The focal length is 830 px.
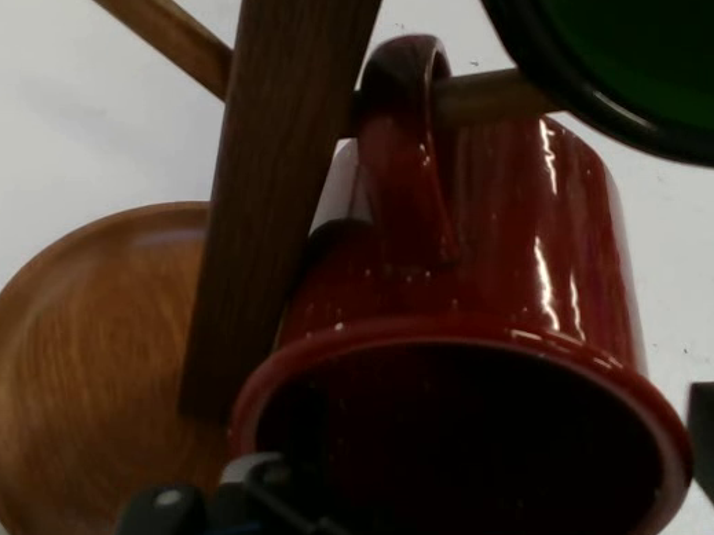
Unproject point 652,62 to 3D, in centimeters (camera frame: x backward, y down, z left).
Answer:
(-10.7, -2.6, -3.8)

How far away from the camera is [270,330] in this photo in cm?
21.0

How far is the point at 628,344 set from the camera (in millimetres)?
176

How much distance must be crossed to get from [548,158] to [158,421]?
0.140 m

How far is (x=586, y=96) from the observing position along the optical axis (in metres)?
0.107

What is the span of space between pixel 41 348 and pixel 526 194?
0.519ft

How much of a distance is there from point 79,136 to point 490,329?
23.2 centimetres

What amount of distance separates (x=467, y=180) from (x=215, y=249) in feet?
0.196

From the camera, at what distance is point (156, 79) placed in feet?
1.198

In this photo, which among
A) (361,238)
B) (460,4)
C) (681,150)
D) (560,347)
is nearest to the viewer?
(681,150)

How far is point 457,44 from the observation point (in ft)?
1.420

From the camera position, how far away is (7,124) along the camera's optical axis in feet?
1.084

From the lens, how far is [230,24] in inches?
15.76

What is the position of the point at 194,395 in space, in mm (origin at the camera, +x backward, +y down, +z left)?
(-243, 37, 47)

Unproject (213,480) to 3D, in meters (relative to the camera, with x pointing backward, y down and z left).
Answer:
(-0.248, 0.064, 0.043)

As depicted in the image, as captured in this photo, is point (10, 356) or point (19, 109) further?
point (19, 109)

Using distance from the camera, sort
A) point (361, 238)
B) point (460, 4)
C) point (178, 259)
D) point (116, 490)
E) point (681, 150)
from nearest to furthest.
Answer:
1. point (681, 150)
2. point (361, 238)
3. point (116, 490)
4. point (178, 259)
5. point (460, 4)

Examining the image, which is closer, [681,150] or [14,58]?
[681,150]

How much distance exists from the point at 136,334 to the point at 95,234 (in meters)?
0.039

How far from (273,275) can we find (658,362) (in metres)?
0.199

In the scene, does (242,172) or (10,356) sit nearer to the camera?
(242,172)

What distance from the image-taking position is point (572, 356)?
0.531 feet

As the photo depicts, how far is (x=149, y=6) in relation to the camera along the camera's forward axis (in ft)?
0.515
